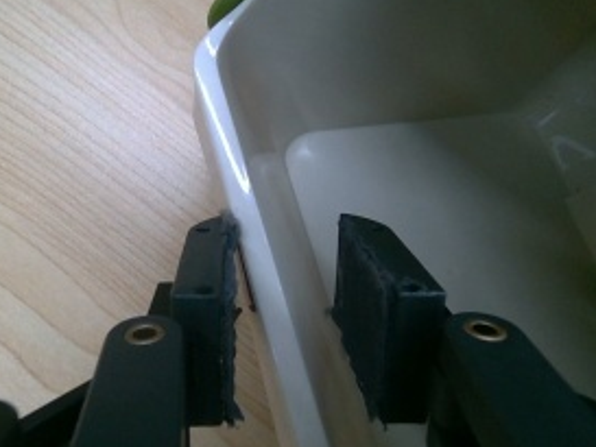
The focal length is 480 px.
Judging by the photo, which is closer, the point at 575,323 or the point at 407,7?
the point at 407,7

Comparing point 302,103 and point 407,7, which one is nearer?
point 407,7

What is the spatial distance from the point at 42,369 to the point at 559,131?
21.2 cm

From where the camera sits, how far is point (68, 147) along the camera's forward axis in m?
0.16

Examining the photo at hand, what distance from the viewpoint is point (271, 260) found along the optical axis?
9.0 cm

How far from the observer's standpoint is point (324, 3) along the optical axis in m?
0.13

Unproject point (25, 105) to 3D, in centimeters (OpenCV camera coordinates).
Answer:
(-10.1, -4.4, 16.4)

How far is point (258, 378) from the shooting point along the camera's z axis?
0.492 feet

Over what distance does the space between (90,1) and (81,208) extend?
9.5 centimetres

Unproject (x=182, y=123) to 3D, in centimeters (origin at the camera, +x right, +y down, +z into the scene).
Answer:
(-4.5, -3.9, 18.1)

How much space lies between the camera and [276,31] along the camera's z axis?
13.2 cm

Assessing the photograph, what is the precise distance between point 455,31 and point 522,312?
0.344ft

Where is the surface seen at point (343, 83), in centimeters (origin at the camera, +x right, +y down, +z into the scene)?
(1.6, -4.9, 16.9)

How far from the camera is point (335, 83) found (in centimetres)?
16.8

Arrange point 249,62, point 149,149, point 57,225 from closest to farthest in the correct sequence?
point 249,62, point 57,225, point 149,149

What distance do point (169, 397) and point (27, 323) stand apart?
109mm

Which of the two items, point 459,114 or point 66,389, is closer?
point 66,389

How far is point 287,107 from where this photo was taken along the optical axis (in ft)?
0.56

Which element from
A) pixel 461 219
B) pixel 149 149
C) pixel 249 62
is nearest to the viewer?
pixel 249 62

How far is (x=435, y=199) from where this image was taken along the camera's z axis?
0.637 ft

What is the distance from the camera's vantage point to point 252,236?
0.09 m

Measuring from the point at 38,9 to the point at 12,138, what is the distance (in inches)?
2.41

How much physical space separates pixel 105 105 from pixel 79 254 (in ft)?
0.20
